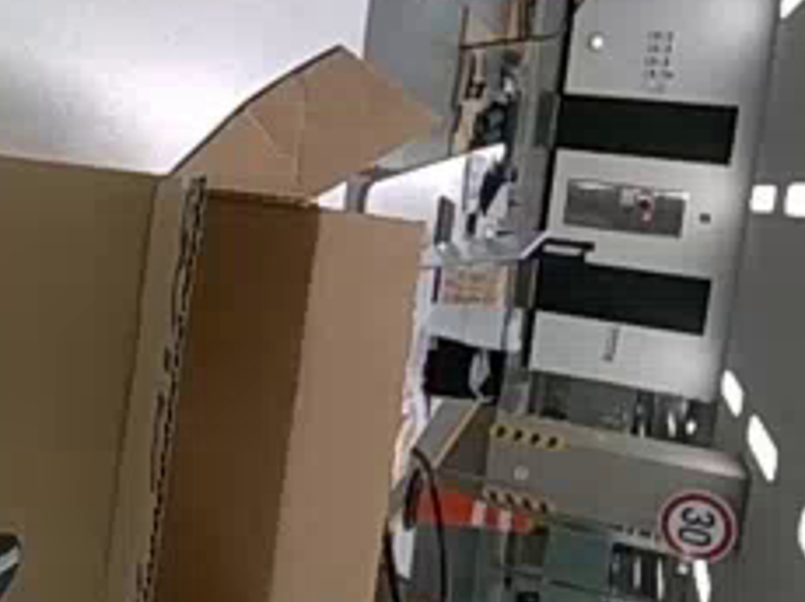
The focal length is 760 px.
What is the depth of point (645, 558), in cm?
1013.5
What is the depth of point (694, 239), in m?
9.83
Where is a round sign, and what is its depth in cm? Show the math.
Position in the image: (701, 526)
Endpoints: (663, 528), (736, 528)
Size in the image = 736 − 663 = 73 px
Real size ≈ 43.3 cm
Depth = focal length × real size ÷ size in the image = 760 × 43.3 ÷ 73 = 450.8 cm
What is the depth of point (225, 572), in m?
0.37
